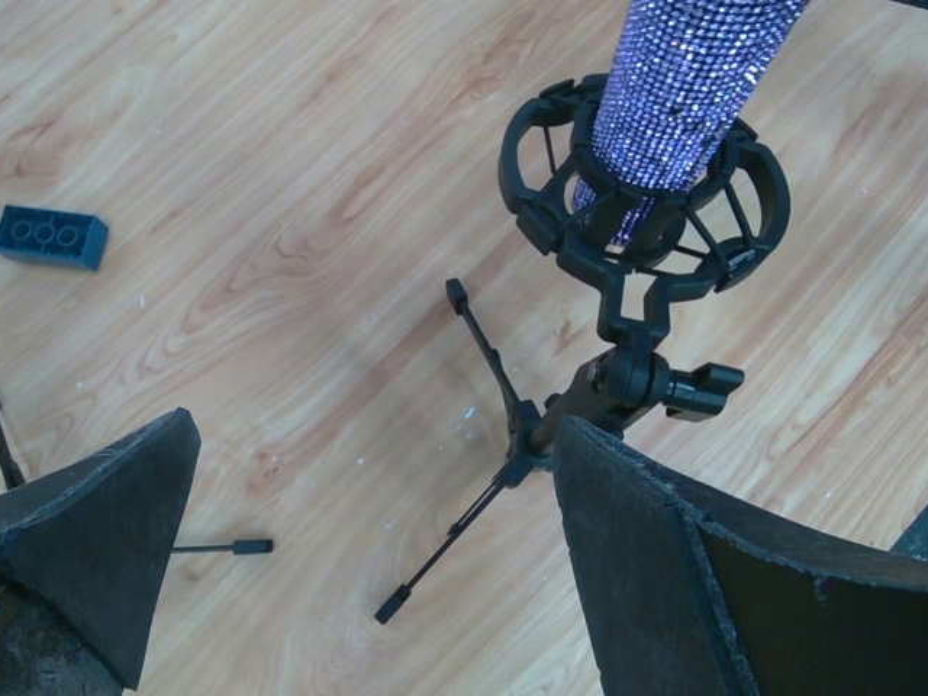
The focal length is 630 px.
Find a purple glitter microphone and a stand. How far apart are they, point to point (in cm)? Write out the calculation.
Purple glitter microphone: at (701, 44), depth ≈ 15.6 cm
Stand: at (248, 547), depth ≈ 35.1 cm
Gap across the image ≈ 24.1 cm
Depth gap = 35.1 − 15.6 = 19.5 cm
Straight-line distance = √(gap across the image² + depth gap²) = √(24.1² + 19.5²) = 31.0 cm
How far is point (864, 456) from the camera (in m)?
0.348
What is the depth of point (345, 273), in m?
0.399
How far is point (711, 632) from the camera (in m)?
0.080
